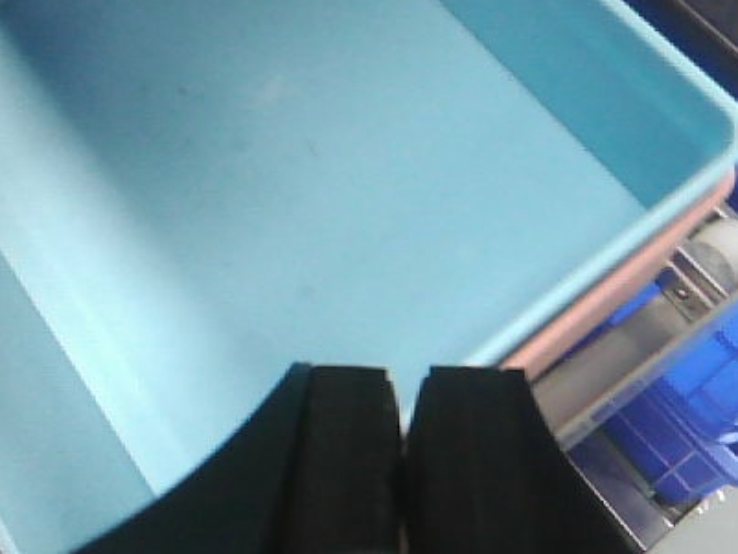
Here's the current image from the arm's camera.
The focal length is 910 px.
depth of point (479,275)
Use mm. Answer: 349 millimetres from the camera.
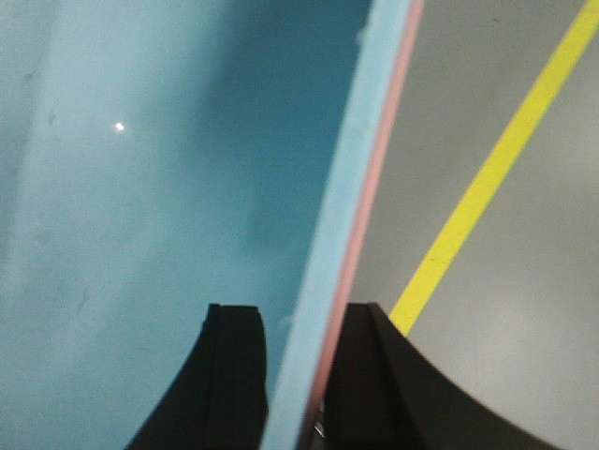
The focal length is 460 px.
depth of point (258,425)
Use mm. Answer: 73 millimetres from the camera.
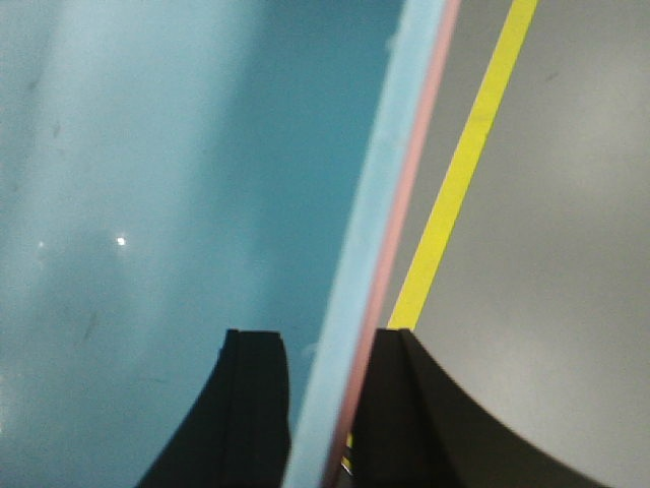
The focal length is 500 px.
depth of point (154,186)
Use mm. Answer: 189 millimetres from the camera.
